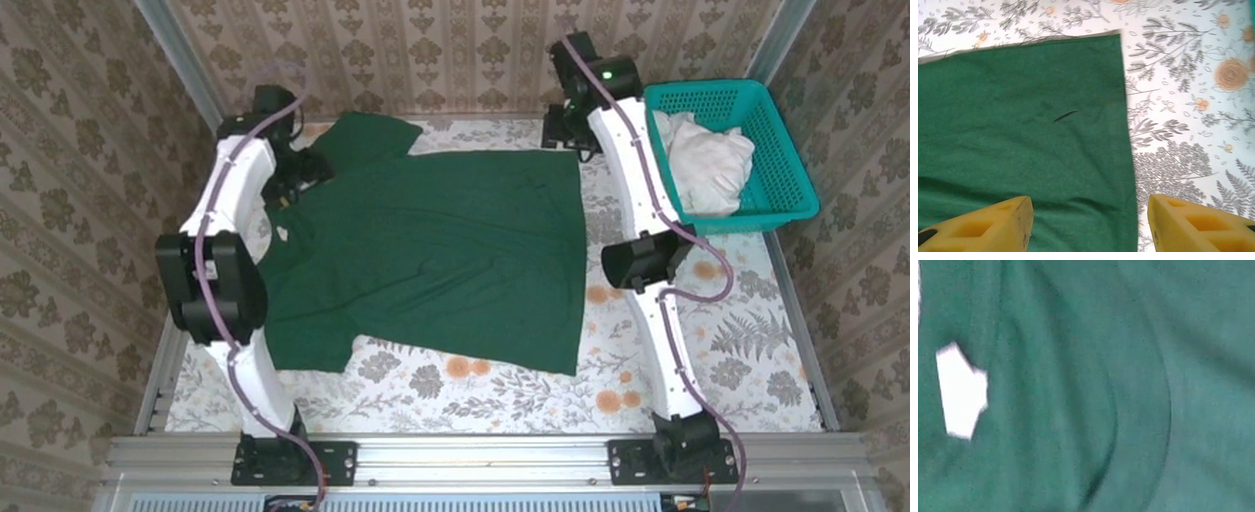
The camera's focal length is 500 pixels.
Question: Report the depth value at the collar at pixel (1143,462). I need it in inches.
Answer: It's about 8.6 inches away.

Question: How far does the spot at (1014,301) lie from the point of view of this shot? I need it in inches.
Answer: About 8.7 inches from the camera.

Question: Distance of the spot at (1118,444) from camera < 14 inches?
Answer: yes

Question: Camera distance of the spot at (940,457)? I need it in inches.
Answer: Somewhere near 8.9 inches.

Question: Where along the depth axis is the spot at (958,364), counting from the camera? I need it in inches.
Answer: Somewhere near 8.8 inches.

Question: Find the distance between the spot at (1051,462) and the camera. I need it in inches.
Answer: Around 8.7 inches.

Question: How far off is the spot at (1159,355) from whoever took this picture? I need it in inches.
Answer: Depth: 8.6 inches.

